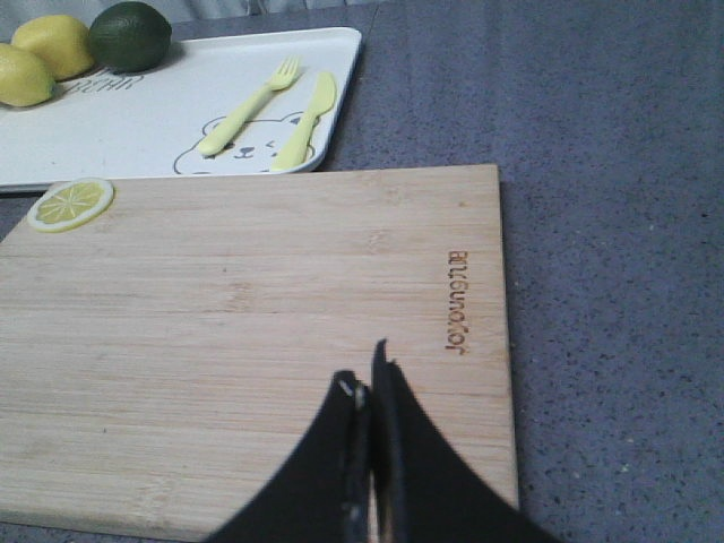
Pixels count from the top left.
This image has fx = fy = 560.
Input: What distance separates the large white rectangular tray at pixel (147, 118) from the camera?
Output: ~515mm
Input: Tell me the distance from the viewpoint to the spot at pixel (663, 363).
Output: ~258mm
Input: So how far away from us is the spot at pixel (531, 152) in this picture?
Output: ~395mm
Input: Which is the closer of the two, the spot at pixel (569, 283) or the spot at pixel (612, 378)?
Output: the spot at pixel (612, 378)
